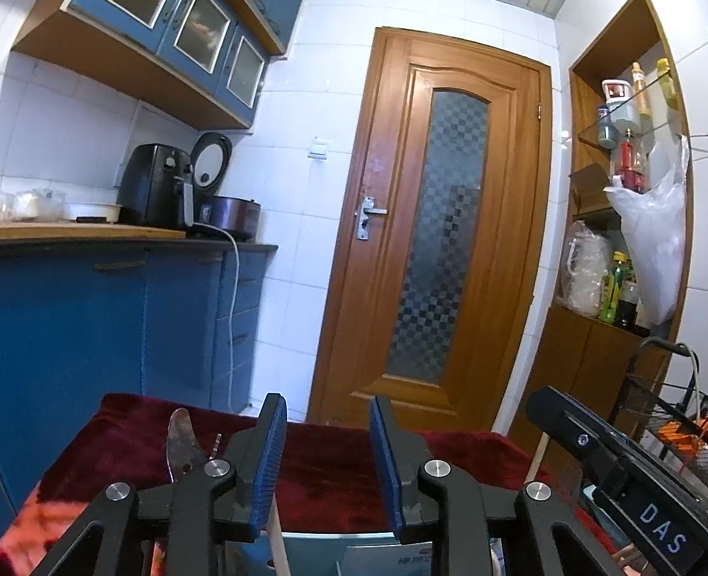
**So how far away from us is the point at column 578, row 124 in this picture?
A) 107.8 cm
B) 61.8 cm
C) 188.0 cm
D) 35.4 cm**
A

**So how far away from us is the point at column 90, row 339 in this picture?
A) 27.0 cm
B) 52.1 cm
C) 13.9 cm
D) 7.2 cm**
B

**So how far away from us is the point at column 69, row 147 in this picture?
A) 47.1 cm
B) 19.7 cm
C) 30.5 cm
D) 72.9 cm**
D

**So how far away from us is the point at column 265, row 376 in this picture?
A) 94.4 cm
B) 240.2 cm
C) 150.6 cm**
C

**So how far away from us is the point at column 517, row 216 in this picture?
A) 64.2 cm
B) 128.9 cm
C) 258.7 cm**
B

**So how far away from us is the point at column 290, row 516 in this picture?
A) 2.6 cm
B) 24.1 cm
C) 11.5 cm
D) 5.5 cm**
B

